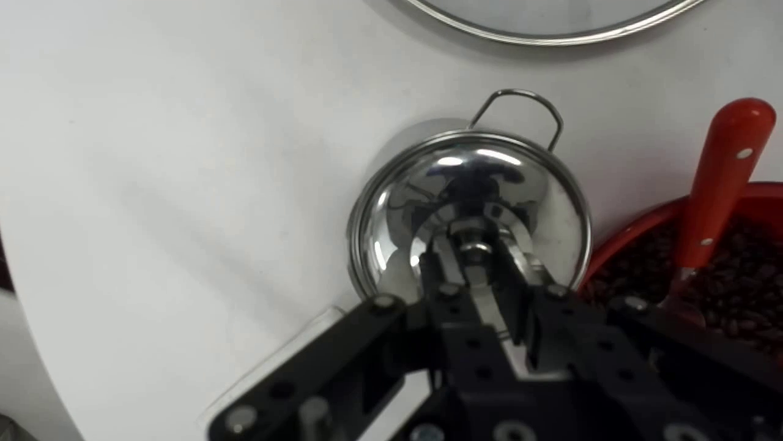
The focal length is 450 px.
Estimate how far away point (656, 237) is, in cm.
22.6
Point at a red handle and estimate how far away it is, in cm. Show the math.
Pixel: (743, 121)
Opposite edges: (696, 172), (740, 193)
Size in the image = sqrt((740 - 696)^2 + (193 - 172)^2) = 49 px
Real size: about 1.7 cm
Distance = focal length * real size / size in the image = 450 * 1.7 / 49 = 15.6 cm
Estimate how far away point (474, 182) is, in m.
0.177
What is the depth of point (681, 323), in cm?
11.5
